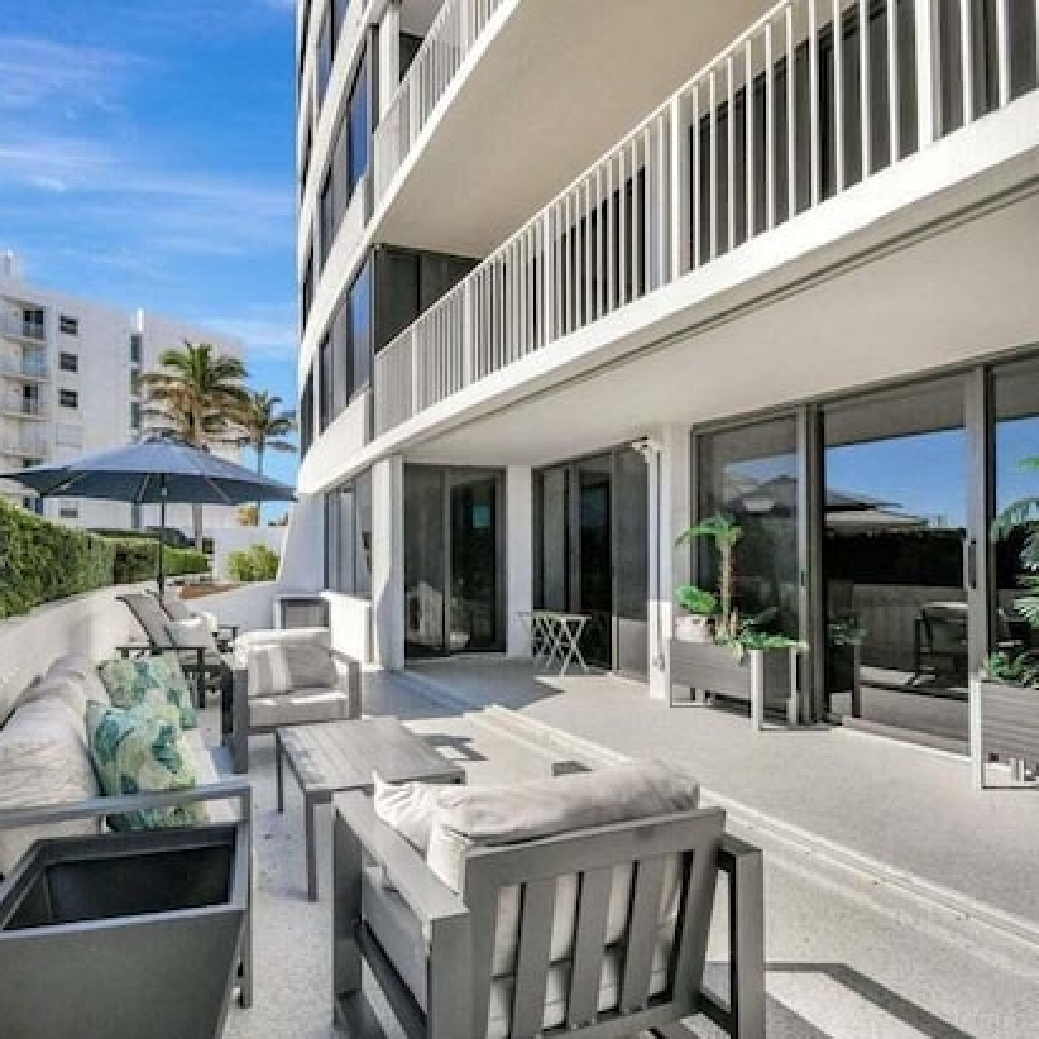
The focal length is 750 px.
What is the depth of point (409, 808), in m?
2.19
